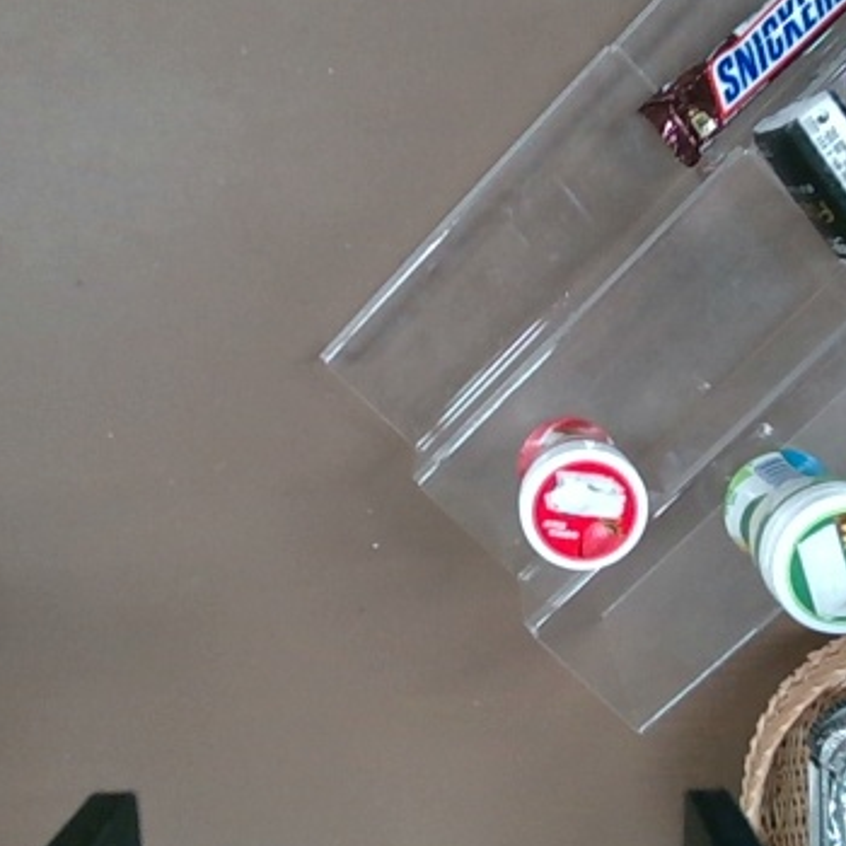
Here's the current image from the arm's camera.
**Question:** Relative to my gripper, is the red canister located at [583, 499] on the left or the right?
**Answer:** Right.

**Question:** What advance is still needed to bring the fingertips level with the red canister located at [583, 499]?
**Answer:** 0.244 m.

